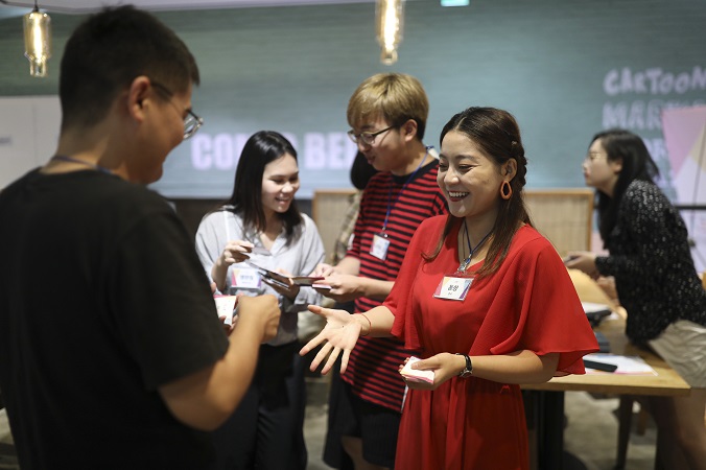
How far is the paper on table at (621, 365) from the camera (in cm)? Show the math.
Edges: (585, 369), (655, 372)
Real size ≈ 28.5 cm
Size in pixels = √((655 − 585)² + (372 − 369)²) = 70 px
Focal length ≈ 620 px
Depth = focal length × real size ÷ size in pixels = 620 × 28.5 ÷ 70 = 252.4 cm
